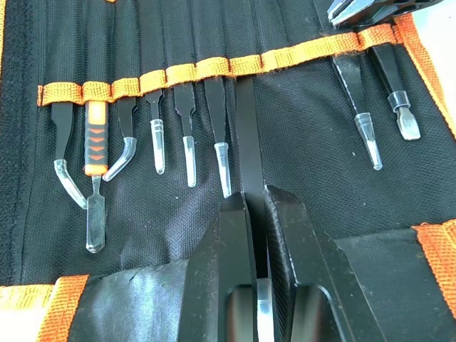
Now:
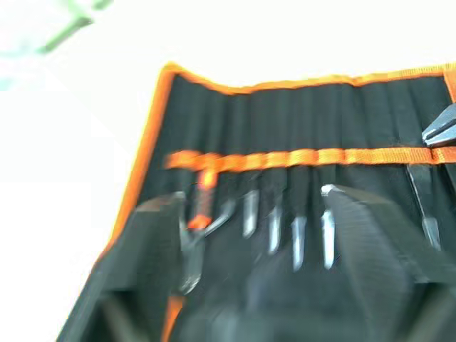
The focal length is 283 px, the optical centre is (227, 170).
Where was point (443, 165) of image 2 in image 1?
[371, 49]
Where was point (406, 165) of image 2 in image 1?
[332, 57]
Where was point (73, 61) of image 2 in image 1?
out of view
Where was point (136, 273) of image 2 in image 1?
on the gripper
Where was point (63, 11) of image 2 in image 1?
out of view
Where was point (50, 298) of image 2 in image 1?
out of view
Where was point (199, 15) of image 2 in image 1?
out of view
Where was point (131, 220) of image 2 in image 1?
on the gripper
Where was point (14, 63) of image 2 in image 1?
out of view
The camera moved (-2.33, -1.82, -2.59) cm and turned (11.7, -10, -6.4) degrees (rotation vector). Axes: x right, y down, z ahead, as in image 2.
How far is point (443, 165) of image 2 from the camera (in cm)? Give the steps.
Match in image 1: (371, 49)
Lens distortion: small
With the camera's turn undone = (371, 49) rotated by (-11.7, 10, 6.4) degrees = (439, 123)
Disparity in y = 123 - 165 = -42 px
Pixels from centre = 123 - 170 = -47 px
Depth = (focal length × move down - pixels from centre × move ahead) / disparity = (283 × (-1.82) - (-47) × (-2.59)) / (-42) = (-515.06 - 121.73) / (-42) = -636.79 / (-42) = 15.2 cm
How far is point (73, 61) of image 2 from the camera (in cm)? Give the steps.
Match in image 1: out of view, so can't triangulate
Depth by eye ≈ 27.3 cm
